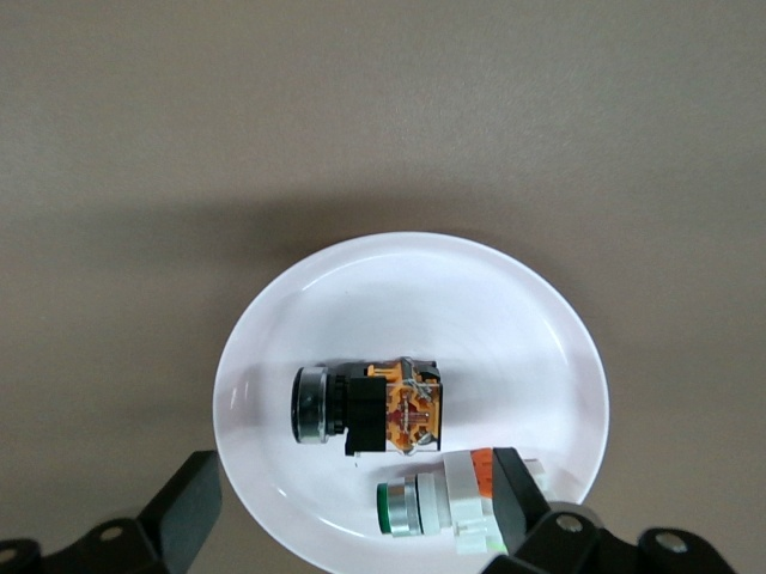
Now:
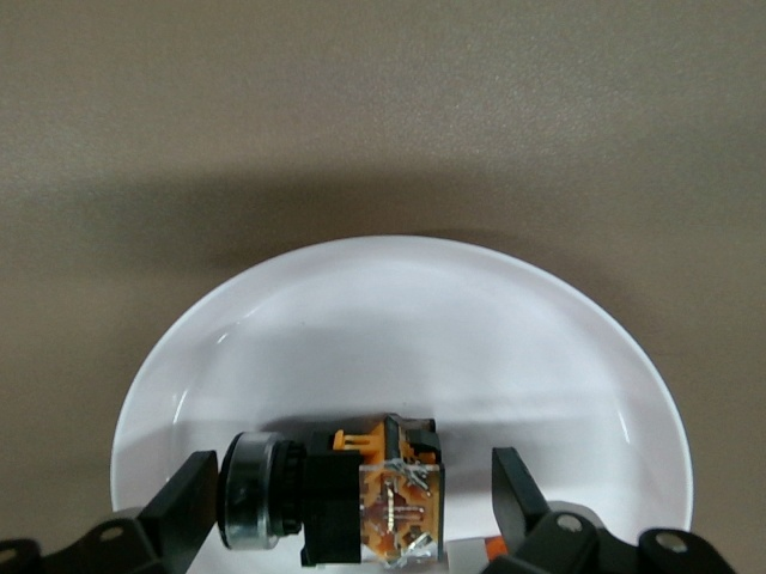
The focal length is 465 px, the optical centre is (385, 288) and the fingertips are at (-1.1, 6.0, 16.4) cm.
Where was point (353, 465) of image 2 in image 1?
[381, 384]
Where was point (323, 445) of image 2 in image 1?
[361, 373]
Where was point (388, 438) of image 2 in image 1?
[404, 369]
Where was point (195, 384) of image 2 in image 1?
[269, 336]
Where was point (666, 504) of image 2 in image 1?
[592, 414]
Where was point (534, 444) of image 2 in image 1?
[505, 379]
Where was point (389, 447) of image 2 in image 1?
[405, 374]
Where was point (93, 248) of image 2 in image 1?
[185, 247]
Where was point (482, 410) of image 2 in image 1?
[470, 355]
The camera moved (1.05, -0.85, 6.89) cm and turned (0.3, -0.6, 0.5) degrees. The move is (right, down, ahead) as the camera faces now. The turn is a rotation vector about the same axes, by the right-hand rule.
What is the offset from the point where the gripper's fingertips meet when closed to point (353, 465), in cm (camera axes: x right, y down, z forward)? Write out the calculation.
In image 1: (381, 384)
Lens distortion: small
Corrected for the turn = (381, 384) rotated by (-0.3, 0.6, -0.5) degrees = (387, 387)
Shift in y = 387 − 465 = -78 px
Pixels from centre = 387 − 288 = 99 px
Depth = (focal length × move down − pixels from centre × move ahead) ÷ shift = (465 × (-0.85) − 99 × 6.89) ÷ (-78) = (-395.25 − 682.11) ÷ (-78) = -1077.36 ÷ (-78) = 13.8 cm
Right of the camera = (x − centre x) × depth ÷ focal length = (353 − 385) × 13.8 ÷ 465 = -0.9 cm
Down from the camera = (y − centre y) × depth ÷ focal length = (465 − 288) × 13.8 ÷ 465 = 5.3 cm
From the fingertips = (right, down, depth) − fingertips = (-0.9, 5.3, 13.8) − (-1.1, 6.0, 16.4) = (0.2, -0.7, -2.6) cm
If I closed now, would that point be between the fingertips? yes
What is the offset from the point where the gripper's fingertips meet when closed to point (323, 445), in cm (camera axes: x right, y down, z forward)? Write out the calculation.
In image 1: (361, 373)
Lens distortion: small
Corrected for the turn = (361, 373) rotated by (-0.3, 0.6, -0.5) degrees = (367, 376)
Shift in y = 376 − 445 = -69 px
Pixels from centre = 376 − 288 = 88 px
Depth = (focal length × move down − pixels from centre × move ahead) ÷ shift = (465 × (-0.85) − 88 × 6.89) ÷ (-69) = (-395.25 − 606.32) ÷ (-69) = -1001.57 ÷ (-69) = 14.5 cm
Right of the camera = (x − centre x) × depth ÷ focal length = (323 − 385) × 14.5 ÷ 465 = -1.9 cm
Down from the camera = (y − centre y) × depth ÷ focal length = (445 − 288) × 14.5 ÷ 465 = 4.9 cm
From the fingertips = (right, down, depth) − fingertips = (-1.9, 4.9, 14.5) − (-1.1, 6.0, 16.4) = (-0.8, -1.1, -1.9) cm
If I closed now, would that point be between the fingertips? maybe
